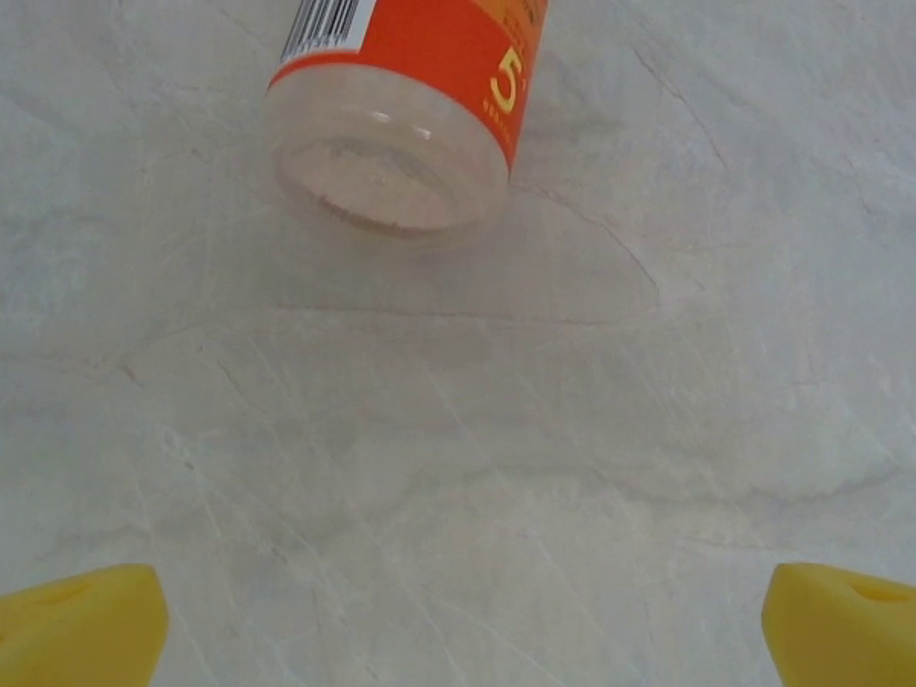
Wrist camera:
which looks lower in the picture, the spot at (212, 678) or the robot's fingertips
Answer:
The spot at (212, 678)
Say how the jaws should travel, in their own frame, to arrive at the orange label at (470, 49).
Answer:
Right by 0.2 cm, up by 7.7 cm, forward by 6.7 cm
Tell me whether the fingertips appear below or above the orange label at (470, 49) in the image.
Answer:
Below
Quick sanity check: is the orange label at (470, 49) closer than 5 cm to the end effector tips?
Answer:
No
